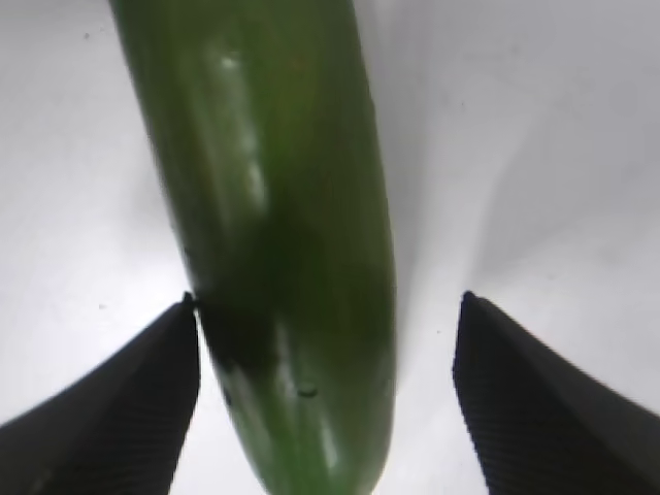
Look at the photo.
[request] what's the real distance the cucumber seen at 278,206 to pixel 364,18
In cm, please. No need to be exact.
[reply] Roughly 6 cm.
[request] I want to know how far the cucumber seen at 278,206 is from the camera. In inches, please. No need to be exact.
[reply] The cucumber seen at 278,206 sits about 4 in away.
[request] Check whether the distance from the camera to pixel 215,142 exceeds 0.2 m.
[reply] No
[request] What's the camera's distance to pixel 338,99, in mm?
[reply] The camera is 96 mm from pixel 338,99.
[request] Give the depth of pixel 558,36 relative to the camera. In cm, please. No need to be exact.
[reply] Its depth is about 12 cm.
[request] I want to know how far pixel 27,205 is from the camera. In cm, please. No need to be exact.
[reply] I'd say 14 cm.
